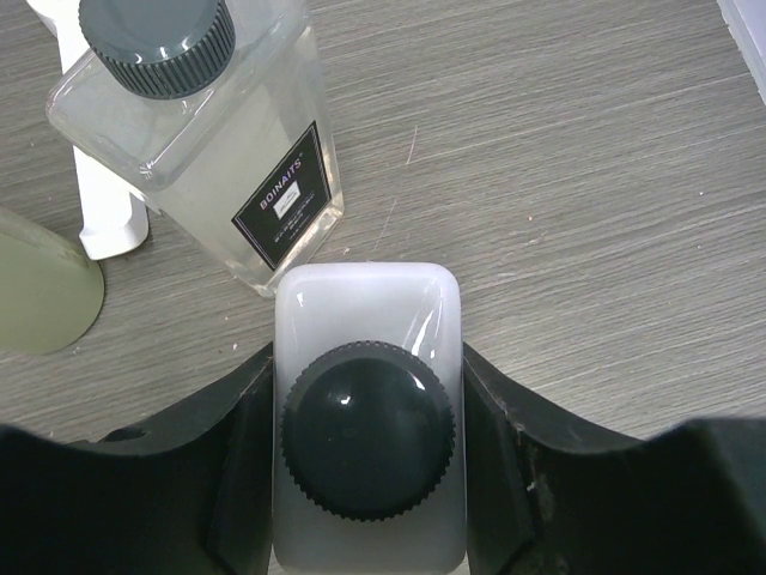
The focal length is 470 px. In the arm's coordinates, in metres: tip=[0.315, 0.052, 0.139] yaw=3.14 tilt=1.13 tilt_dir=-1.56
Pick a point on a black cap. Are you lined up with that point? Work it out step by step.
Black cap: at (163, 48)
Going straight down, the gripper lands at: (369, 349)
Offset right in the picture ≈ -0.048 m
Offset up in the picture ≈ 0.064 m
Picture right, in the arm's axes = (cos(yaw), sin(yaw)) = (cos(3.14), sin(3.14)) = (-1.000, 0.002)
Picture up, in the arm's axes = (-sin(yaw), cos(yaw)) = (-0.002, -1.000)
Move = offset right × picture right + offset up × picture up = -0.048 × (-1.000, 0.002) + 0.064 × (-0.002, -1.000) = (0.048, -0.064) m
Goal = tip + move = (0.315, 0.052) + (0.048, -0.064) = (0.363, -0.012) m
Distance to move = √(0.048² + (-0.064)²) = 0.080 m
Lined up (within 0.02 m)? 0.080 ≥ 0.02, so no
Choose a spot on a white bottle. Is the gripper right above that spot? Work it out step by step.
White bottle: at (195, 96)
Going straight down, the gripper lands at: (369, 349)
Offset right in the picture ≈ -0.046 m
Offset up in the picture ≈ 0.062 m
Picture right, in the arm's axes = (cos(yaw), sin(yaw)) = (cos(3.14), sin(3.14)) = (-1.000, 0.002)
Picture up, in the arm's axes = (-sin(yaw), cos(yaw)) = (-0.002, -1.000)
Move = offset right × picture right + offset up × picture up = -0.046 × (-1.000, 0.002) + 0.062 × (-0.002, -1.000) = (0.046, -0.062) m
Goal = tip + move = (0.315, 0.052) + (0.046, -0.062) = (0.361, -0.010) m
Distance to move = √(0.046² + (-0.062)²) = 0.077 m
Lined up (within 0.02 m)? 0.077 ≥ 0.02, so no
